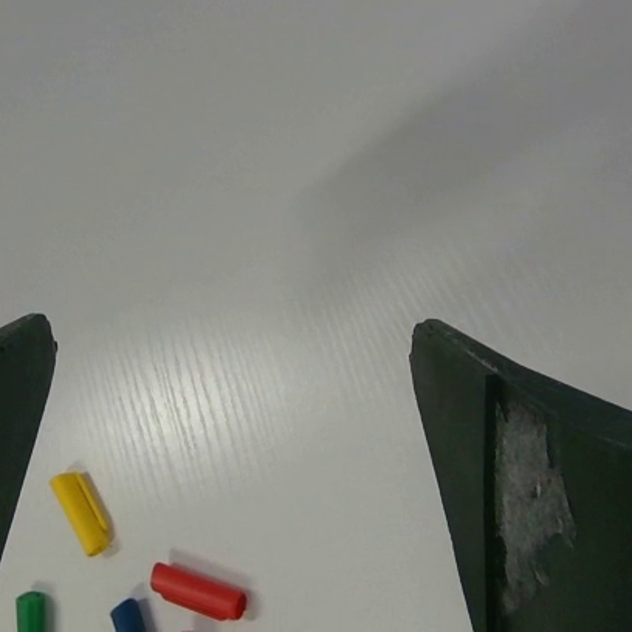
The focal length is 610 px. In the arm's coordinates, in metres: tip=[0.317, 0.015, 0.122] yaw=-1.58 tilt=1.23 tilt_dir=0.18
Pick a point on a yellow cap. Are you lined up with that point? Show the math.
Yellow cap: at (73, 488)
Where the gripper would land if lowered straight down: (381, 372)
Gap right in the picture ~ -0.152 m
Gap up in the picture ~ -0.049 m
Picture right, in the arm's axes = (cos(yaw), sin(yaw)) = (cos(-1.58), sin(-1.58)) = (-0.009, -1.000)
Picture up, in the arm's axes = (-sin(yaw), cos(yaw)) = (1.000, -0.009)
Move = gap right * picture right + gap up * picture up = -0.152 * (-0.009, -1.000) + (-0.049) * (1.000, -0.009) = (-0.048, 0.152) m
Target = tip + move = (0.317, 0.015) + (-0.048, 0.152) = (0.269, 0.167) m
Length of the move = sqrt((-0.048)**2 + 0.152**2) = 0.159 m
Lined up (within 0.02 m)? 0.159 >= 0.02, so no
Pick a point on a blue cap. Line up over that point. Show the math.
Blue cap: at (127, 609)
Where the gripper would land if lowered straight down: (381, 372)
Gap right in the picture ~ -0.115 m
Gap up in the picture ~ -0.097 m
Picture right, in the arm's axes = (cos(yaw), sin(yaw)) = (cos(-1.58), sin(-1.58)) = (-0.009, -1.000)
Picture up, in the arm's axes = (-sin(yaw), cos(yaw)) = (1.000, -0.009)
Move = gap right * picture right + gap up * picture up = -0.115 * (-0.009, -1.000) + (-0.097) * (1.000, -0.009) = (-0.096, 0.116) m
Target = tip + move = (0.317, 0.015) + (-0.096, 0.116) = (0.221, 0.131) m
Length of the move = sqrt((-0.096)**2 + 0.116**2) = 0.151 m
Already lined up (within 0.02 m)? 0.151 >= 0.02, so no
